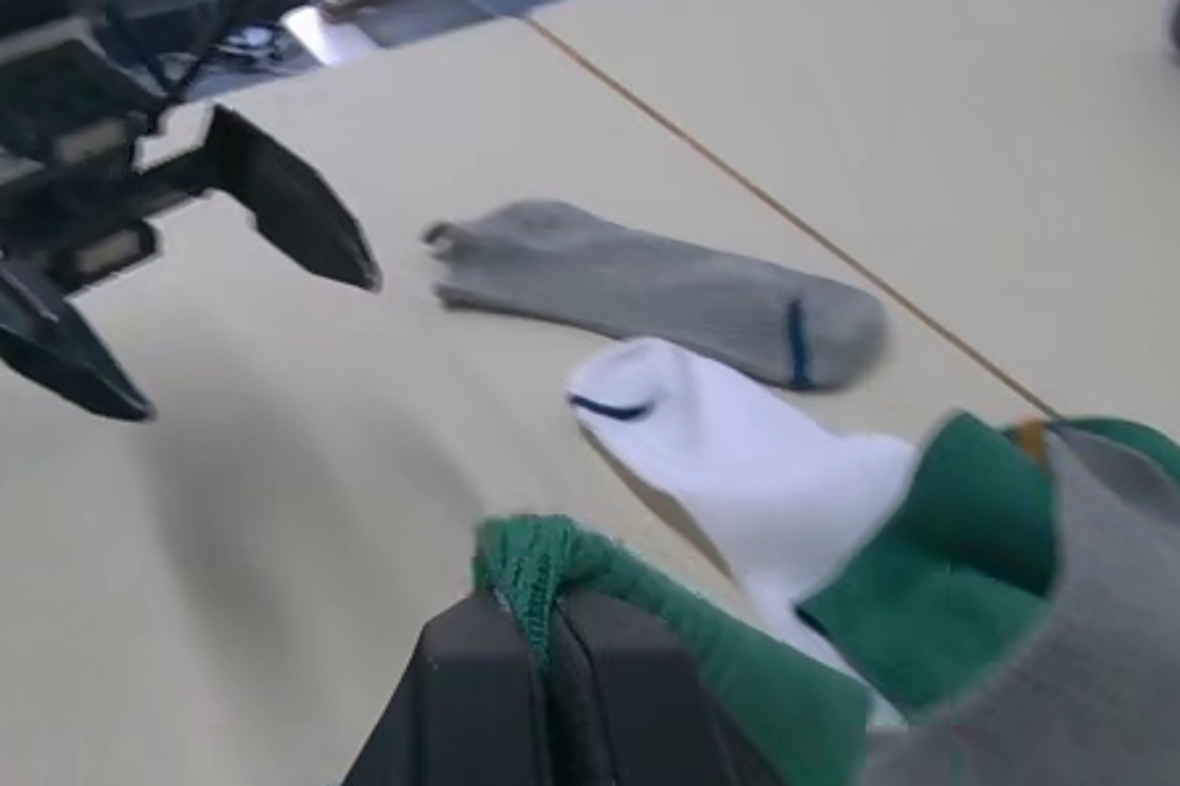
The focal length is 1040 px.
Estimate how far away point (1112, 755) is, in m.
0.233
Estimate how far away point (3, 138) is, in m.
0.283
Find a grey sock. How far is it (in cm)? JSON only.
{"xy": [545, 262], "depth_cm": 46.4}
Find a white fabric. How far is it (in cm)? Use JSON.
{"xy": [787, 494], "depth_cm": 32.6}
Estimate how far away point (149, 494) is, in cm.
38.8
